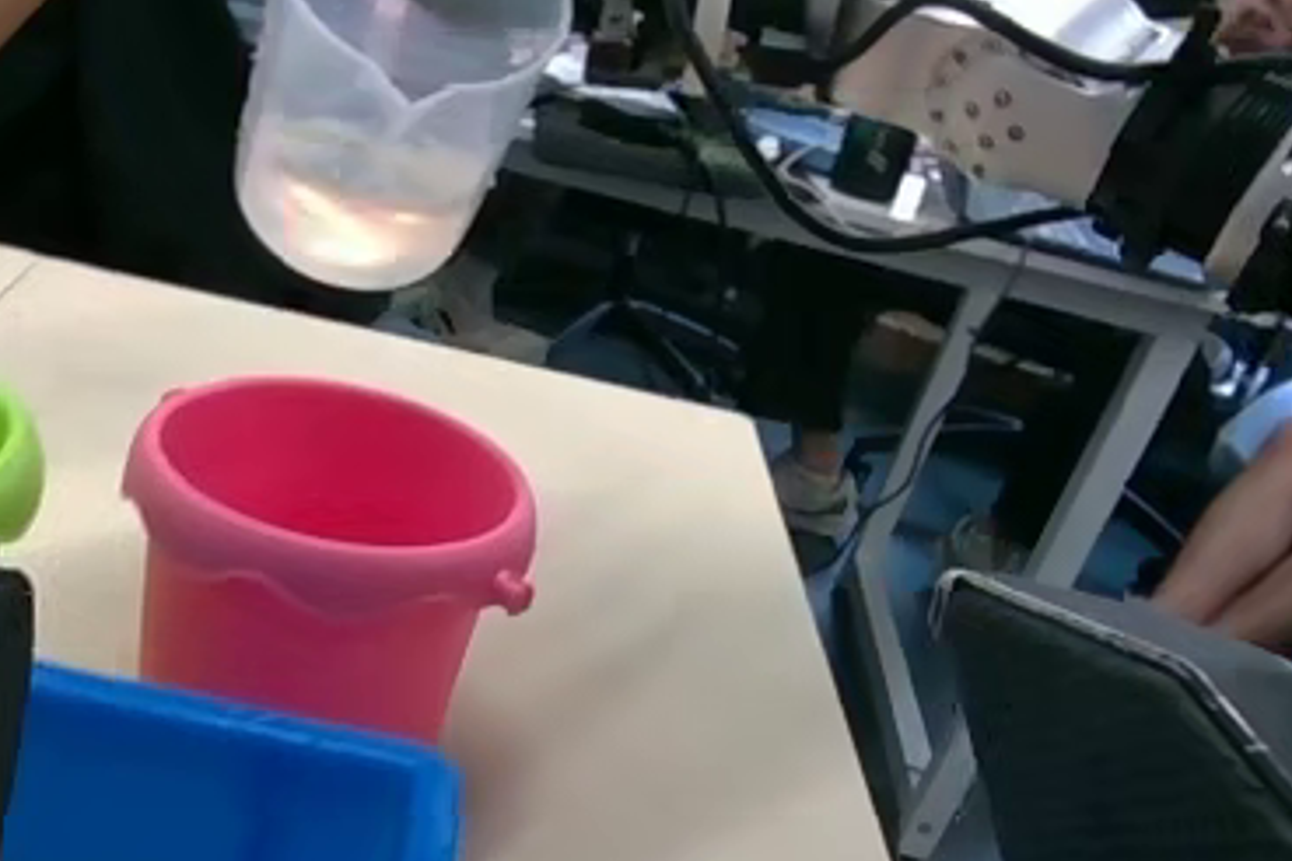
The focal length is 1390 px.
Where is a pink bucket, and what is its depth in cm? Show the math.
Location: (299, 568)
Endpoints: (142, 512), (530, 592)
Size in the image = √((530 − 142)² + (592 − 512)²) = 396 px
Physical size ≈ 10.2 cm
Distance from the camera = focal length × physical size / size in the image = 1390 × 10.2 / 396 = 35.8 cm
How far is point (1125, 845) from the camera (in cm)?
7.5
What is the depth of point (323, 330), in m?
0.78
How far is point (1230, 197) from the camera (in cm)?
40.1
